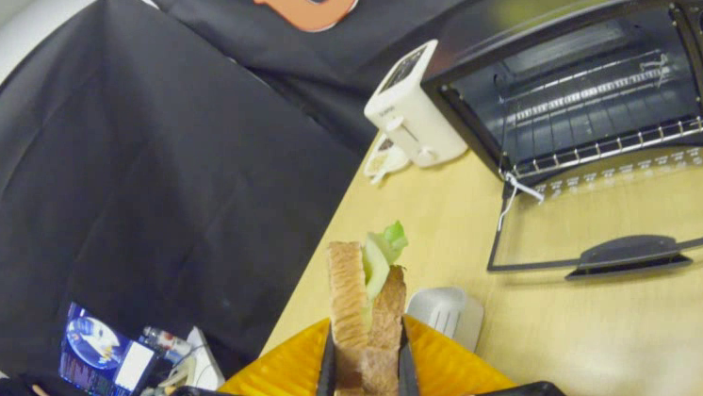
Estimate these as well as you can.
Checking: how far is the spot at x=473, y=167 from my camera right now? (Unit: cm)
43.4
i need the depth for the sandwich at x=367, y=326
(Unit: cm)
11.4
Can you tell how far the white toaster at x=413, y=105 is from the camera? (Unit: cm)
40.9
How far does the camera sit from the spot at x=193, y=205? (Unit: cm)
90.5
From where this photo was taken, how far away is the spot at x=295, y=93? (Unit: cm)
96.2
